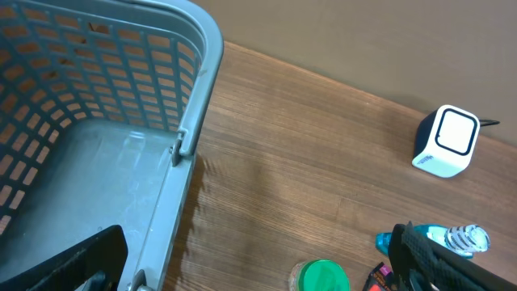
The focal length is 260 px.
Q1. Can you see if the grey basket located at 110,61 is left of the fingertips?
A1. yes

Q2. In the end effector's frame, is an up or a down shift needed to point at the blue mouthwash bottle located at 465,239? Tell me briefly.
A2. It's down in the gripper's frame.

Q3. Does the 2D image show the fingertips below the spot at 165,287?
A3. No.

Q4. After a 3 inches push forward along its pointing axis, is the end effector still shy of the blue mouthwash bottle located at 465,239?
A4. yes

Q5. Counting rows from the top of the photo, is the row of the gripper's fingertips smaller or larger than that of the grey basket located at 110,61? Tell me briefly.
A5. The row number is larger for the gripper's fingertips.

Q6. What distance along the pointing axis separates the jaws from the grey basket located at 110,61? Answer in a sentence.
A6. In the pointing direction, the distance still to close between the jaws and the grey basket located at 110,61 is 292 millimetres.

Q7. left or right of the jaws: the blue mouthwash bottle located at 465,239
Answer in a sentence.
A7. To line up with the blue mouthwash bottle located at 465,239, the gripper must shift right.

